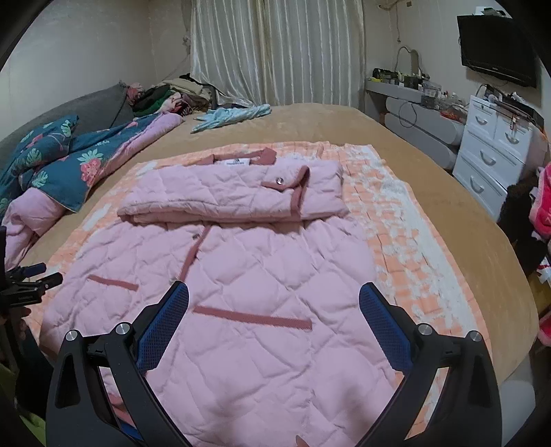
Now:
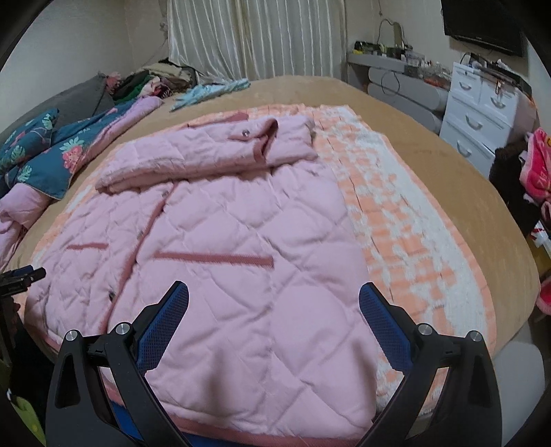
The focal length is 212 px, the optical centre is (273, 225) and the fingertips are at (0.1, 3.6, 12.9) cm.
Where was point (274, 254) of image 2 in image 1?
[312, 317]
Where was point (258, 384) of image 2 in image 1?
[298, 428]
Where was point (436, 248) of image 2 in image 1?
[449, 306]
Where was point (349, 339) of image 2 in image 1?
[374, 393]
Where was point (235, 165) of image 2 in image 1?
[270, 217]
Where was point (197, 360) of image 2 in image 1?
[246, 410]
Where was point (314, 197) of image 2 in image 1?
[348, 261]
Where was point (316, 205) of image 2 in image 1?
[350, 269]
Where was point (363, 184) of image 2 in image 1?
[389, 243]
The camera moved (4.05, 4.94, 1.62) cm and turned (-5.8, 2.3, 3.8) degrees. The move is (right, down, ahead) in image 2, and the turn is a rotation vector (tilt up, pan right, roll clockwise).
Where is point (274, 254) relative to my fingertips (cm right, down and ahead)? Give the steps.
Same point in image 1: (312, 317)
Lens distortion: too large to triangulate
Depth ≈ 21.4 cm
Right of the camera = (x − centre x) × depth / focal length = (274 − 273) × 21.4 / 212 = 0.1 cm
Down from the camera = (y − centre y) × depth / focal length = (254 − 225) × 21.4 / 212 = 2.9 cm
Offset = (right, down, depth) − fingertips = (0.1, 2.9, 21.4) − (0.1, 3.6, 12.9) = (0.0, -0.7, 8.5) cm
If I closed now, would that point be between the fingertips? no
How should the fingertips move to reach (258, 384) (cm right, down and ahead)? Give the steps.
Same point in image 1: (298, 428)
Lens distortion: too large to triangulate
Depth ≈ 12.5 cm
Right of the camera ≈ -1.2 cm
Down from the camera ≈ 11.9 cm
Offset = (right, down, depth) − fingertips = (-1.2, 11.9, 12.5) − (0.1, 3.6, 12.9) = (-1.3, 8.3, -0.4) cm
If I closed now, would that point be between the fingertips? no
